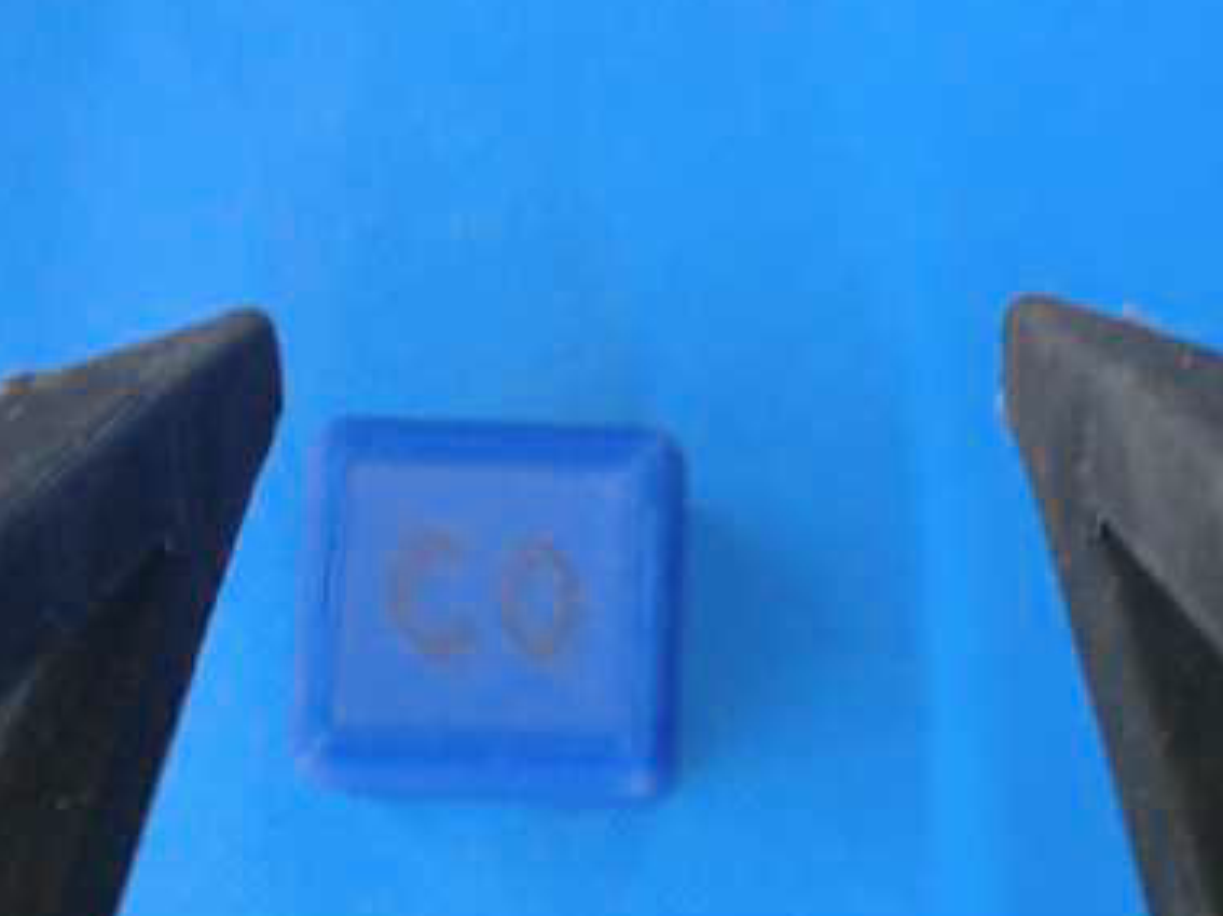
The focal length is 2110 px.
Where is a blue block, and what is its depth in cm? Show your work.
Position in the image: (490, 603)
Edge pixels: (482, 795), (498, 423)
Size in the image = sqrt((498 - 482)**2 + (795 - 423)**2) = 372 px
True size ~ 3.9 cm
Depth = focal length * true size / size in the image = 2110 * 3.9 / 372 = 22.1 cm
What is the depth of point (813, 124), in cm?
27.7
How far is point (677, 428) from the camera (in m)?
0.268
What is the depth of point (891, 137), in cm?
27.6
